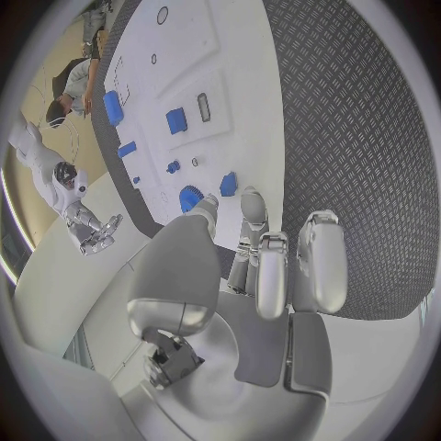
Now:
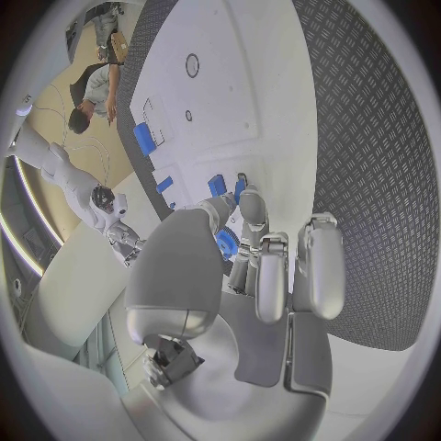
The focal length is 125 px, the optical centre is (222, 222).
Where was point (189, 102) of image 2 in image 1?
[156, 47]
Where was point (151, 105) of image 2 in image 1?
[122, 62]
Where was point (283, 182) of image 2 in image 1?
[246, 91]
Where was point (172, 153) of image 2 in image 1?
[137, 114]
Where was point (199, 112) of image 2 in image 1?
[164, 51]
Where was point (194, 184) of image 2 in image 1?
[156, 140]
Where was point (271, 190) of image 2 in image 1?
[234, 106]
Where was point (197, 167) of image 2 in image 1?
[160, 116]
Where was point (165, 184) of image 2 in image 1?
[128, 149]
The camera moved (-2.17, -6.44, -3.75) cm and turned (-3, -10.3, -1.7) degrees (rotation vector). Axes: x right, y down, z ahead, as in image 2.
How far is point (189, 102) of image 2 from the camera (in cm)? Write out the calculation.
In image 1: (156, 47)
Lens distortion: too large to triangulate
Depth by eye ≈ 12.2 cm
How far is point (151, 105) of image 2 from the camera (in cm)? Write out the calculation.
In image 1: (122, 62)
Lens distortion: too large to triangulate
Depth by eye ≈ 14.6 cm
